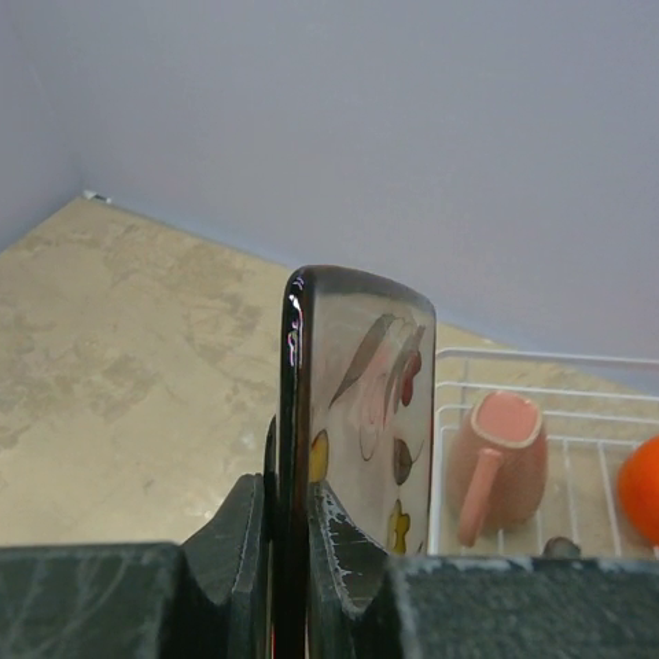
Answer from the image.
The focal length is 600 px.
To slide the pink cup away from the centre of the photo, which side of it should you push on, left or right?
left

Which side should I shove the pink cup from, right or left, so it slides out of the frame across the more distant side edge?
right

